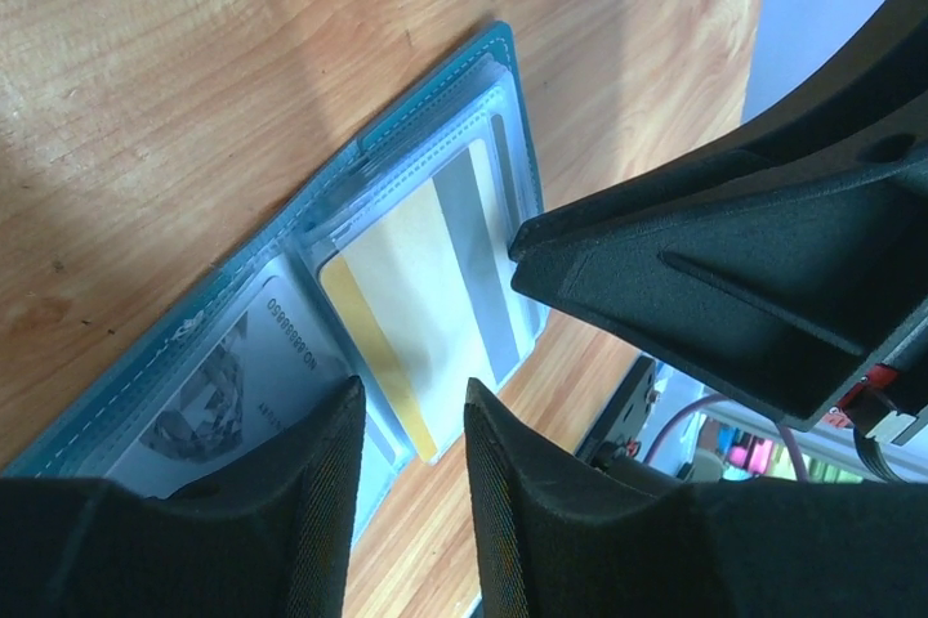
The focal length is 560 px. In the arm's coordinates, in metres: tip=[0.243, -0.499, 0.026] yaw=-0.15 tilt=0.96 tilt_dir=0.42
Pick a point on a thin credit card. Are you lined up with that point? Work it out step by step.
Thin credit card: pixel (416, 280)
Where the gripper would land, going straight down: (392, 376)
Offset right in the image ~ 0.007 m
Offset up in the image ~ 0.026 m
Image right, in the arm's axes = (cos(yaw), sin(yaw)) = (cos(-0.15), sin(-0.15)) = (0.989, -0.149)
Image up, in the arm's axes = (-sin(yaw), cos(yaw)) = (0.149, 0.989)
Move = offset right * image right + offset up * image up = 0.007 * (0.989, -0.149) + 0.026 * (0.149, 0.989) = (0.011, 0.025) m
Target = tip + move = (0.243, -0.499) + (0.011, 0.025) = (0.254, -0.474) m
Length of the move = sqrt(0.011**2 + 0.025**2) = 0.027 m
Lined up (within 0.02 m)? 0.027 >= 0.02, so no
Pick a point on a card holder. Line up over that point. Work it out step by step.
Card holder: pixel (364, 290)
Where the gripper would land, going straight down: (392, 376)
Offset right in the image ~ -0.010 m
Offset up in the image ~ 0.028 m
Image right, in the arm's axes = (cos(yaw), sin(yaw)) = (cos(-0.15), sin(-0.15)) = (0.989, -0.149)
Image up, in the arm's axes = (-sin(yaw), cos(yaw)) = (0.149, 0.989)
Move = offset right * image right + offset up * image up = -0.010 * (0.989, -0.149) + 0.028 * (0.149, 0.989) = (-0.006, 0.029) m
Target = tip + move = (0.243, -0.499) + (-0.006, 0.029) = (0.237, -0.470) m
Length of the move = sqrt((-0.006)**2 + 0.029**2) = 0.030 m
Already lined up (within 0.02 m)? 0.030 >= 0.02, so no
